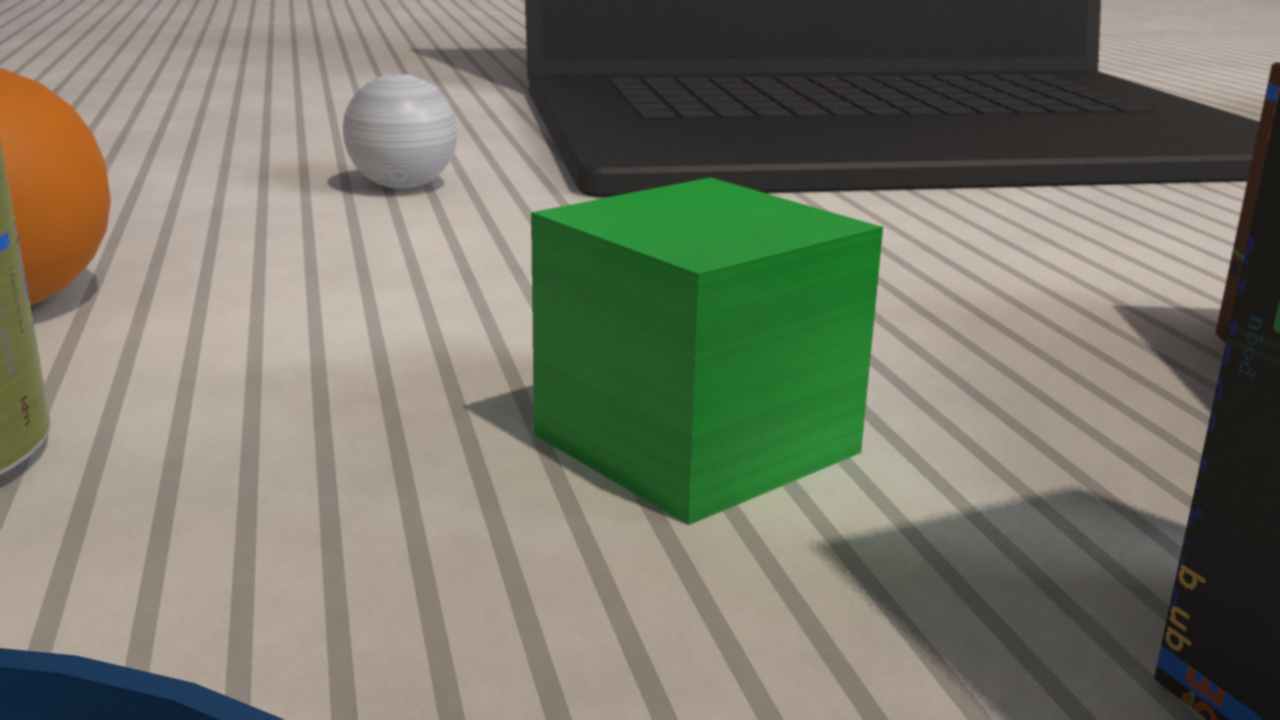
The laptop @ (858, 98) appears at a camera distance of 637 millimeters.
The spot at (581, 311) has a depth from the camera of 261 millimeters.
The distance from the camera to the ball @ (399, 131) exceeds that to the spot at (747, 395) by 220 millimeters.
distance from the laptop @ (858, 98) to the cube @ (702, 340) is roughly 435 millimeters
Of the spot at (272, 333) and the spot at (580, 602), nearest the camera position is the spot at (580, 602).
Between the cube @ (702, 340) and the spot at (180, 717), the nearer to the camera turns out to be the spot at (180, 717).
The direct distance between the ball @ (399, 131) and the spot at (789, 588) works out to 298 millimeters.
The spot at (789, 588) lies at roughly 229 millimeters from the camera.
